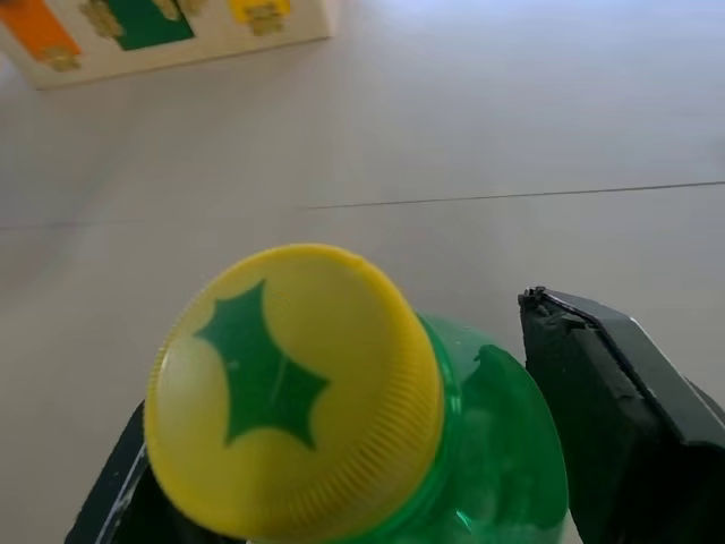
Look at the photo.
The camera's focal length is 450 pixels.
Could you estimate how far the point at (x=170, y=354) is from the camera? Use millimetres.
65 millimetres.

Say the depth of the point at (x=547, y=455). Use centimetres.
6.8 centimetres.

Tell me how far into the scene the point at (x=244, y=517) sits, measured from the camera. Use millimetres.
55 millimetres.

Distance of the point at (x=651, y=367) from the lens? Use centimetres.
6.2 centimetres.

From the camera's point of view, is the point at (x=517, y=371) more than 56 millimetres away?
Yes.

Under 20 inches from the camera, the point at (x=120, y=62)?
Yes.

